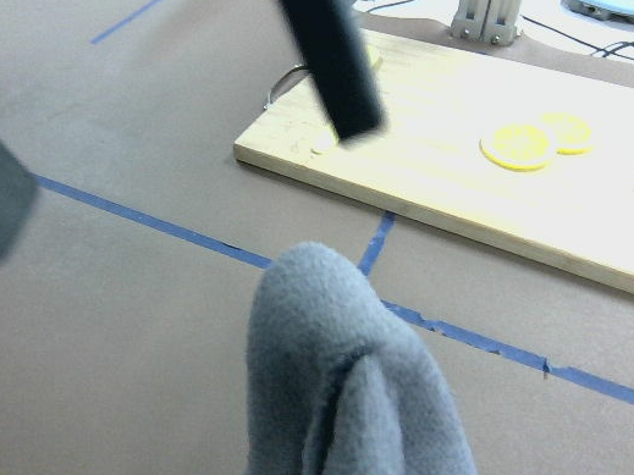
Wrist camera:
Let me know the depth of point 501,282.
0.37 meters
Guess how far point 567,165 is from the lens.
0.43 meters
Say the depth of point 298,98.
0.48 meters
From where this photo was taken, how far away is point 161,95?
0.51 meters
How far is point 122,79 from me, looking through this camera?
0.53 meters
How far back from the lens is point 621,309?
0.36 meters
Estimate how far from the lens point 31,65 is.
0.55 meters
